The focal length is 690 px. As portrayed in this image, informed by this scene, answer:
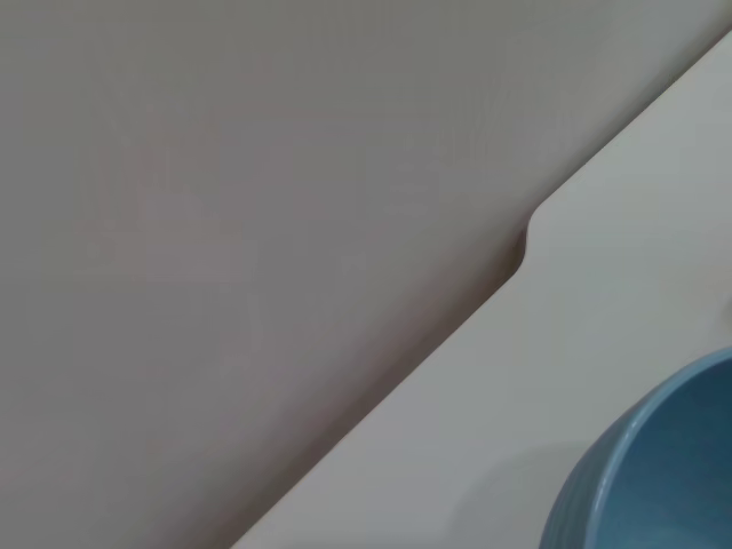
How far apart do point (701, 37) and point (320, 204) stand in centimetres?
41.8

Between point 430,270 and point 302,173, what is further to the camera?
point 430,270

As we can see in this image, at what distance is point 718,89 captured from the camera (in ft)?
1.76

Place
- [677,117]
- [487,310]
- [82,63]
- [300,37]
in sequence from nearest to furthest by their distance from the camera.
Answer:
1. [82,63]
2. [300,37]
3. [487,310]
4. [677,117]

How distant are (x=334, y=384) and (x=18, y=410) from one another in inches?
7.24

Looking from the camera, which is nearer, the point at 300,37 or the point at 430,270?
the point at 300,37

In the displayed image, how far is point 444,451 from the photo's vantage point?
1.199 ft

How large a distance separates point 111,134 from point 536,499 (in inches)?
9.93

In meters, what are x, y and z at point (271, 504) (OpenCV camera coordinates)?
(-0.050, 0.132, 0.407)

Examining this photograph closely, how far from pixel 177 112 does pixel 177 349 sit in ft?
0.34

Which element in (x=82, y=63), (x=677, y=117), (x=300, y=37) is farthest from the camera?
(x=677, y=117)

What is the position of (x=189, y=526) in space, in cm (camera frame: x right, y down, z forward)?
(-8.7, 12.9, 36.2)

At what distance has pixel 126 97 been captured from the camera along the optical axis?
23.2 cm

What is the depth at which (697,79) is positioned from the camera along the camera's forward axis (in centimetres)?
55.1

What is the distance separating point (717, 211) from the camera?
45.3 cm

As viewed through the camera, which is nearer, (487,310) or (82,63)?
(82,63)

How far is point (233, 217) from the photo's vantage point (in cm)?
29.0

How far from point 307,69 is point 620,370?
0.23 m

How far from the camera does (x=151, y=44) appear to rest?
0.754 feet

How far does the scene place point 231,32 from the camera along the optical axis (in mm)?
249

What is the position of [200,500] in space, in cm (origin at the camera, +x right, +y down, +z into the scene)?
(-8.1, 11.5, 36.1)

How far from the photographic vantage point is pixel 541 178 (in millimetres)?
480

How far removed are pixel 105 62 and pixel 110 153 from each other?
0.03m
